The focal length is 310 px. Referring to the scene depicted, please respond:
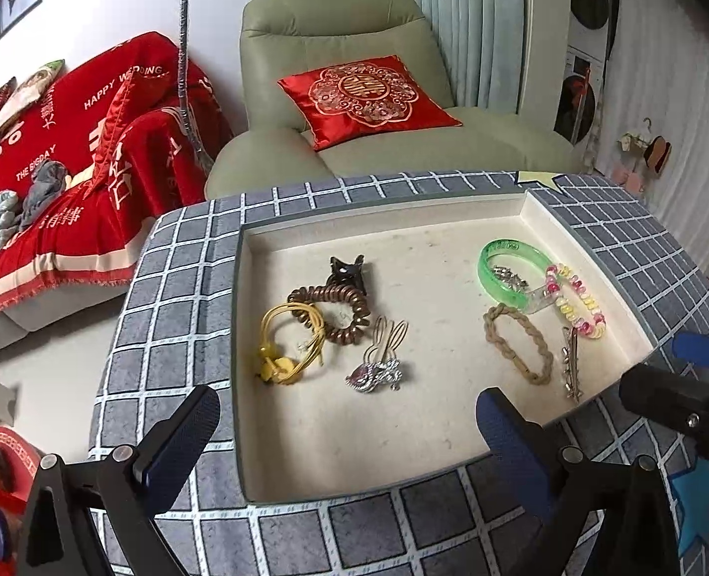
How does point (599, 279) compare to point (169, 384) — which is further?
point (599, 279)

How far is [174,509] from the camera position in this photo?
12.2 cm

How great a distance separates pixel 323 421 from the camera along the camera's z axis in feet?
0.53

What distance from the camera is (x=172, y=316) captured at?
0.709 ft

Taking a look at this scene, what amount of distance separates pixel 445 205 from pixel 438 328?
5.07 inches

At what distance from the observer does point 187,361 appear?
19.0cm

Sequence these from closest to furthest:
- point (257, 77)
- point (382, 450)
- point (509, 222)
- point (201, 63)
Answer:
point (382, 450), point (509, 222), point (257, 77), point (201, 63)

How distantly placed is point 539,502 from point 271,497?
0.437 feet

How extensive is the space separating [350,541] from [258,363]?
120 millimetres

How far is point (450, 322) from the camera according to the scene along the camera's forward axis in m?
0.20

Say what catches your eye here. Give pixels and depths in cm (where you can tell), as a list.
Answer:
- shallow cream felt-lined tray [288,462]: 14.5 cm
- silver rhinestone hair pin [378,366]: 17.6 cm
- brown spiral hair tie [337,310]
- yellow cord hair tie [288,345]

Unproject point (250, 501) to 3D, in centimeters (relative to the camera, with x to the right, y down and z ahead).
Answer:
(-4.5, 9.3, 10.5)

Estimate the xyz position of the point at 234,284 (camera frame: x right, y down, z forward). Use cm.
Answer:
(-8.0, -0.3, 19.6)

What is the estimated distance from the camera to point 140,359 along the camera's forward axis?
0.19 meters

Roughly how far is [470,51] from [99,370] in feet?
5.87

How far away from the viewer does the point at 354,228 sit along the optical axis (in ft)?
0.87

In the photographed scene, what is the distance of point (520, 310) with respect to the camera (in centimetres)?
20.3

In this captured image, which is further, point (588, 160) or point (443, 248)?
point (588, 160)
